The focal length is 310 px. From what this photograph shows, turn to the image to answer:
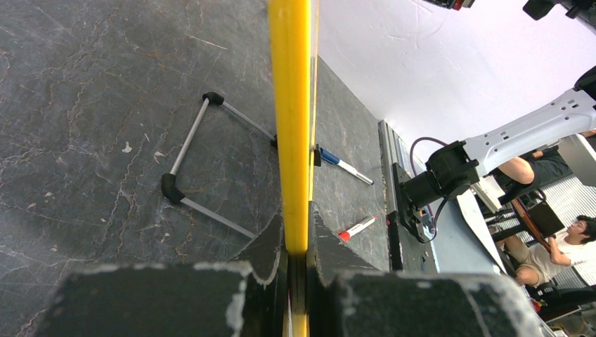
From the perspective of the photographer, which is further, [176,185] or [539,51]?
[539,51]

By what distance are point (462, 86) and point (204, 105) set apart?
0.717 meters

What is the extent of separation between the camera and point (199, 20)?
16.62 inches

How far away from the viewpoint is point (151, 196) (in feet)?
0.753

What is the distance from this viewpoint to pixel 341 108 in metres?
0.669

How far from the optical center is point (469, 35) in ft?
2.356

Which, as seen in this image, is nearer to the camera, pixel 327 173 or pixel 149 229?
pixel 149 229

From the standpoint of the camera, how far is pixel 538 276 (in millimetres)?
2526

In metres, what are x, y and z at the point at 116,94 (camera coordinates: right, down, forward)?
(-0.158, -0.064, 0.255)

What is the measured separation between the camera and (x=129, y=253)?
196 mm

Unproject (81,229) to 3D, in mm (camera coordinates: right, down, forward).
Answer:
(-135, 36, 184)

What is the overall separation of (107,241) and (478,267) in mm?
853

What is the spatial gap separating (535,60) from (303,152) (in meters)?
0.912

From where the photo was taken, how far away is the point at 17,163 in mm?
178

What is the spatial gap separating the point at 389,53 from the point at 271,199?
597 millimetres

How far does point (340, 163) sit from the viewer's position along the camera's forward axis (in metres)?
0.493

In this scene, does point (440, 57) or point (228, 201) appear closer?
point (228, 201)

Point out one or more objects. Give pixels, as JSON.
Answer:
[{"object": "thin wire stand", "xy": [190, 137]}]
